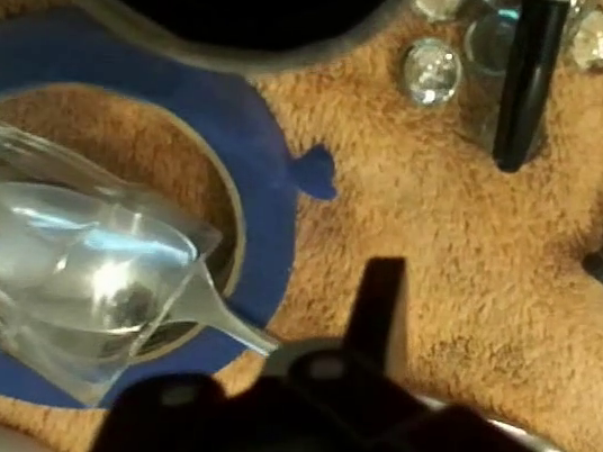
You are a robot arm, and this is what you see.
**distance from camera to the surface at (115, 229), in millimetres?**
211 millimetres.

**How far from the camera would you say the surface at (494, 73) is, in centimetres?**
23.0 centimetres.

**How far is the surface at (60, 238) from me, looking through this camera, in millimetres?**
207 millimetres.

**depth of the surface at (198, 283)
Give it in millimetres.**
220 millimetres.

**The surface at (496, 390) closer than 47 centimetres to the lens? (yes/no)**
Yes.

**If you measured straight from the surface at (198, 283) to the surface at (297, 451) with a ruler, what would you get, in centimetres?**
10.8 centimetres.

